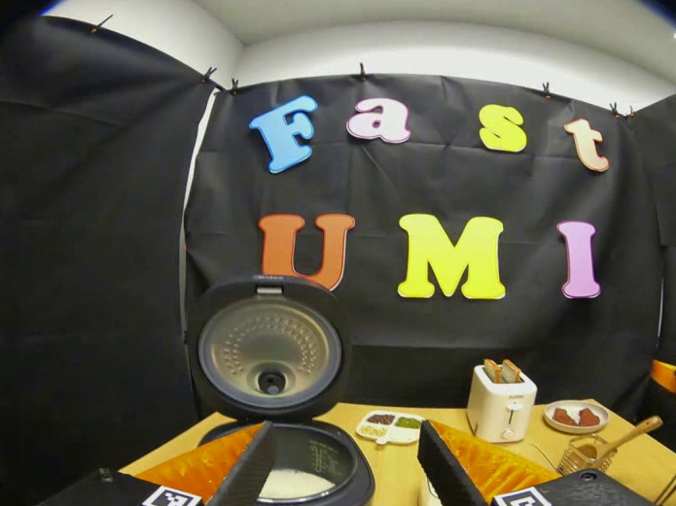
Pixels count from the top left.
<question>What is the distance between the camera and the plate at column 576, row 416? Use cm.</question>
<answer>50.7</answer>
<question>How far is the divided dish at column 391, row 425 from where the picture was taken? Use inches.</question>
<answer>24.1</answer>
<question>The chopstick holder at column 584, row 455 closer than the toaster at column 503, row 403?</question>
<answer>Yep.</answer>
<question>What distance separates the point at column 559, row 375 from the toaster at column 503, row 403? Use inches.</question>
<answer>17.5</answer>
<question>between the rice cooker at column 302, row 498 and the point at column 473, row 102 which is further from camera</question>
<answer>point at column 473, row 102</answer>
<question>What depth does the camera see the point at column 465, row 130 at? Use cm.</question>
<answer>92.2</answer>
